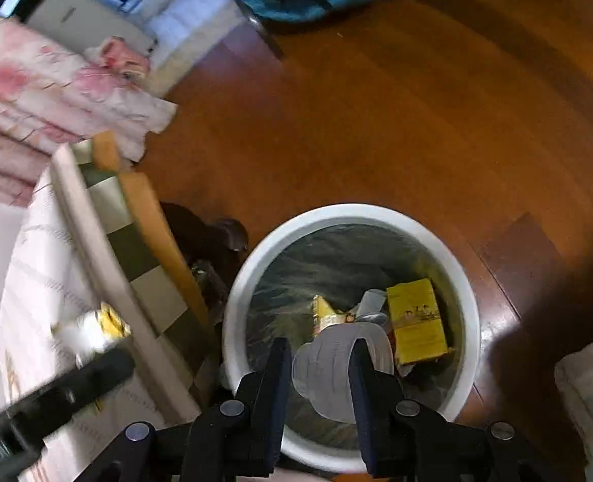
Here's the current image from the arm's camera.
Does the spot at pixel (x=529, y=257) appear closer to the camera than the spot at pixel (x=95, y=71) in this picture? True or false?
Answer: true
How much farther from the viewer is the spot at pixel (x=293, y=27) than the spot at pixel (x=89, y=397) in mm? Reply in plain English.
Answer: The spot at pixel (x=293, y=27) is 689 millimeters farther back.
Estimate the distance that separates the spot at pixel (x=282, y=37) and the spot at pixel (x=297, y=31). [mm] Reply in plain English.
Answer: About 50 millimeters, straight-line.
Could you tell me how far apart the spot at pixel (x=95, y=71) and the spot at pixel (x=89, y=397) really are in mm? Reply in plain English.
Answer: Looks like 1021 millimeters.
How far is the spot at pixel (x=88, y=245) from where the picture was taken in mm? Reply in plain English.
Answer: It's roughly 311 millimeters from the lens.
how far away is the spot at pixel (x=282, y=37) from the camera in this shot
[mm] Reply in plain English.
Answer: Approximately 807 millimeters.
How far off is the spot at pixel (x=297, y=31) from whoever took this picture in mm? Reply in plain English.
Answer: 784 millimeters.
